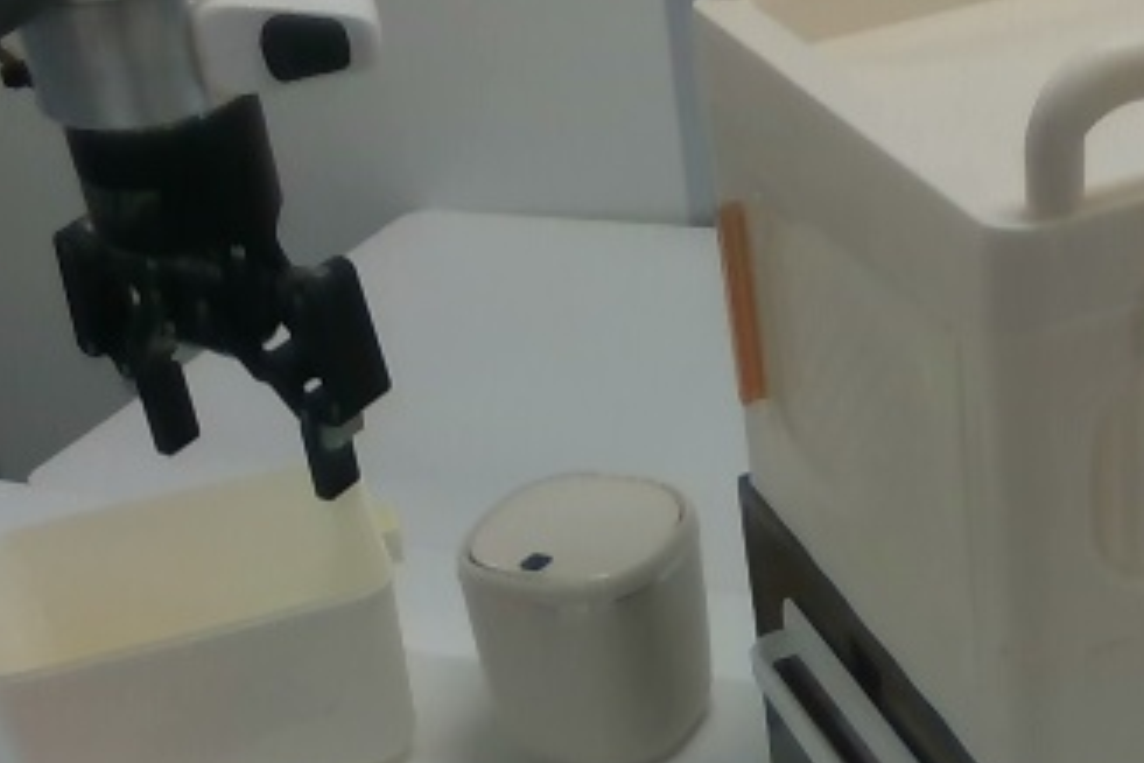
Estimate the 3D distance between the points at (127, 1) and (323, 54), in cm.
7.4
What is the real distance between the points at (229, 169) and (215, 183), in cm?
0.8
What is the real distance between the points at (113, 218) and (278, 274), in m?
0.065
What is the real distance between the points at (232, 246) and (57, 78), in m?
0.088
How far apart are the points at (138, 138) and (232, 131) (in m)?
0.039
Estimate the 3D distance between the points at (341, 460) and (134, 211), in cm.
12.9
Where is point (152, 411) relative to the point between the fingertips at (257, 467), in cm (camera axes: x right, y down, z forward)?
-4.5, -2.4, 0.0
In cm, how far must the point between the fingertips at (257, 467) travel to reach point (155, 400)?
5.2
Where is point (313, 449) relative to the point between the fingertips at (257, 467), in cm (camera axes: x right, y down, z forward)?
3.1, -0.2, -4.5
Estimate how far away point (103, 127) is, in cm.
79.2
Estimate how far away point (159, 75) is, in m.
0.764
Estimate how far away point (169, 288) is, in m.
0.853
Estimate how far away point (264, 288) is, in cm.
82.9
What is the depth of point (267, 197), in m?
0.824
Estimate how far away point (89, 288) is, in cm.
88.4
